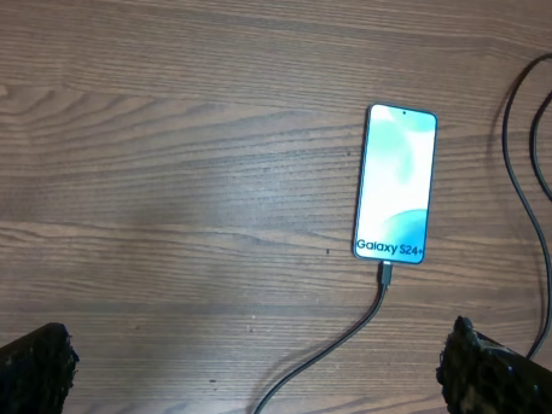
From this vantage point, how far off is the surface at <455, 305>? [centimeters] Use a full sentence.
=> In this image, the depth of the surface at <455, 305> is roughly 41.6cm.
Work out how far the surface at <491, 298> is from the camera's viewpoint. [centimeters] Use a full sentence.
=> From where the picture was taken, the surface at <491, 298> is about 42.4cm away.
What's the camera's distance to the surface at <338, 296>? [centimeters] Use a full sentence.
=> From the lens, the surface at <338, 296> is about 39.4cm away.
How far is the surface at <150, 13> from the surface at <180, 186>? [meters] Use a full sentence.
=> The direct distance between the surface at <150, 13> and the surface at <180, 186> works out to 0.170m.
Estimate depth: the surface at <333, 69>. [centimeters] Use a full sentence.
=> From where the picture was taken, the surface at <333, 69> is about 40.5cm away.
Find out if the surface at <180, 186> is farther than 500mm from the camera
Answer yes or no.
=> No.
